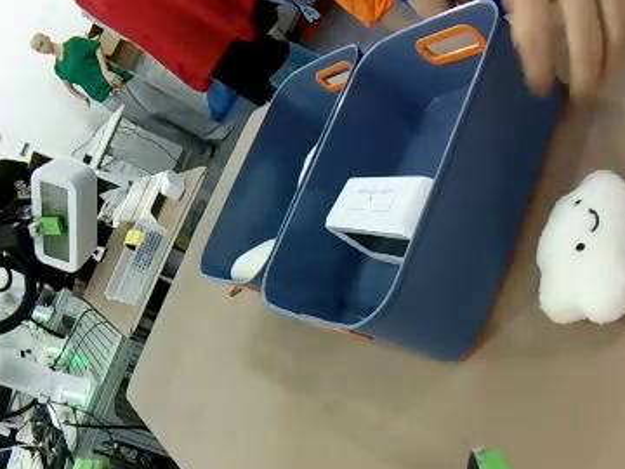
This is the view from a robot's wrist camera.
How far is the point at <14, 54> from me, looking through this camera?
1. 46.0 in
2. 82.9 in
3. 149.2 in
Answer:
3. 149.2 in
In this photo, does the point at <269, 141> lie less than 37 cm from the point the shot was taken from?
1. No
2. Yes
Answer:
1. No
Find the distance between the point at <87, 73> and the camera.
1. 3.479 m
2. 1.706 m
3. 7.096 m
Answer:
1. 3.479 m
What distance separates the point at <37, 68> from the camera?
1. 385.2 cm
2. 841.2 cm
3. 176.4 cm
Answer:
1. 385.2 cm
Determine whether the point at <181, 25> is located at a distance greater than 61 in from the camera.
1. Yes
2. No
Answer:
1. Yes
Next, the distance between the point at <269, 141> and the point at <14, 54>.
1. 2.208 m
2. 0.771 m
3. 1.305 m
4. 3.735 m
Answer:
4. 3.735 m
